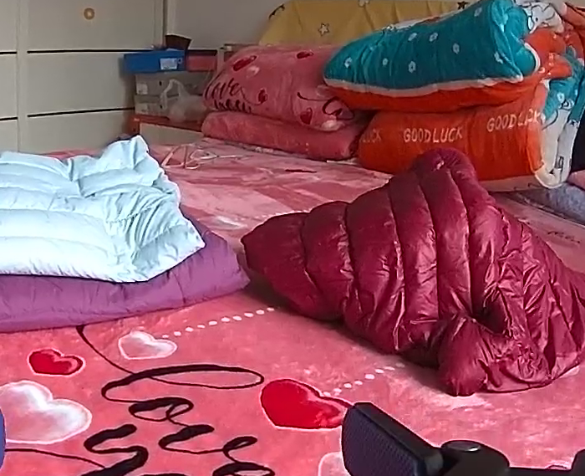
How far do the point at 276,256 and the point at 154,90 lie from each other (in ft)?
7.804

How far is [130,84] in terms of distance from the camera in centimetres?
299.4

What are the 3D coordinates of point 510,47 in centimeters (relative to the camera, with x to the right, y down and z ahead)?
(52.0, -44.5, 134.5)

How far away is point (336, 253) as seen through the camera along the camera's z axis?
740mm

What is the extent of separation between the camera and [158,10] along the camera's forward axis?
301.3 centimetres

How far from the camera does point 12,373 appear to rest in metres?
0.559

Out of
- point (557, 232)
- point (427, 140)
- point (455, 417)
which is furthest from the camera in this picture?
point (427, 140)

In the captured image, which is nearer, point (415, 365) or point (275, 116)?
point (415, 365)

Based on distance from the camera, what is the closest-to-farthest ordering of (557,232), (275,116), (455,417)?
(455,417), (557,232), (275,116)

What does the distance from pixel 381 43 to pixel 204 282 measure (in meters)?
1.144

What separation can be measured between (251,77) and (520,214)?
3.454 feet

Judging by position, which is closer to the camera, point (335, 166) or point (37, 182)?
point (37, 182)

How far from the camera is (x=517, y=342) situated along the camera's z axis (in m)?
0.711

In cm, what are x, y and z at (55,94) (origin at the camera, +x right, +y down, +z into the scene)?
(-109.4, -68.7, 270.5)

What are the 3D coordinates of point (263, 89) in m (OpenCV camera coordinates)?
(-0.087, -0.487, 2.002)

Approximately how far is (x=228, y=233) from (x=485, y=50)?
754 mm

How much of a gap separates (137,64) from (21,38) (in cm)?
60.3

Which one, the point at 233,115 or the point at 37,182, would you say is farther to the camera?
the point at 233,115

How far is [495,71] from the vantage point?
136.2cm

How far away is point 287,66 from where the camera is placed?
198.7cm

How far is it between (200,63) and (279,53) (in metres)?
0.841

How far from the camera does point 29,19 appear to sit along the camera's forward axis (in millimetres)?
2519

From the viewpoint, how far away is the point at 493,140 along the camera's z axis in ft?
4.749
